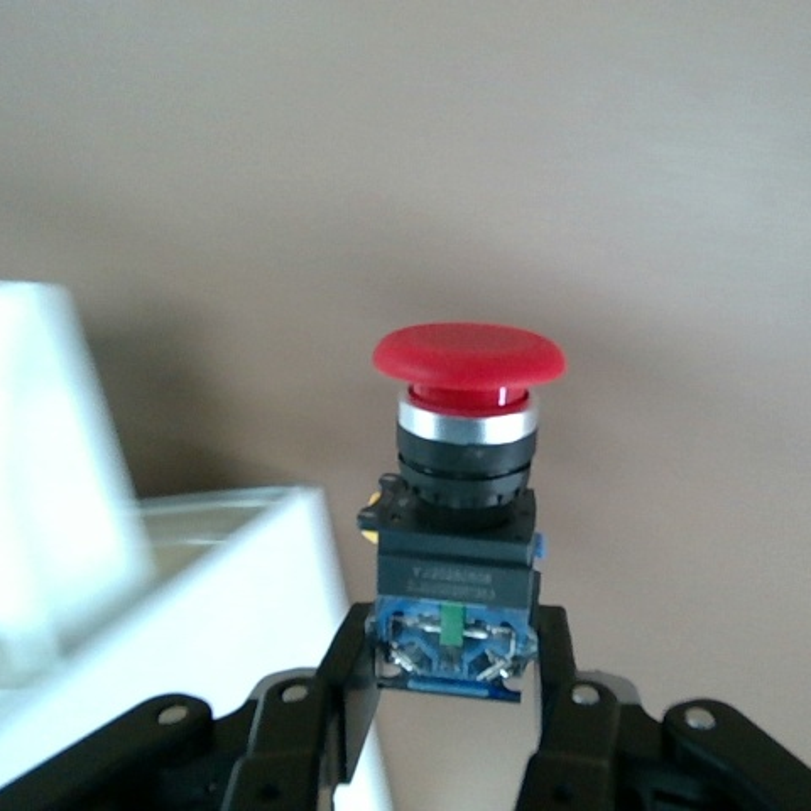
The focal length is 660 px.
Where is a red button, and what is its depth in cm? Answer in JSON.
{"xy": [465, 355], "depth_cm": 12.7}
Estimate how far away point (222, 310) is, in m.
0.42
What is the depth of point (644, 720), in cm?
11.7
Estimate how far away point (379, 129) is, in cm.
37.2
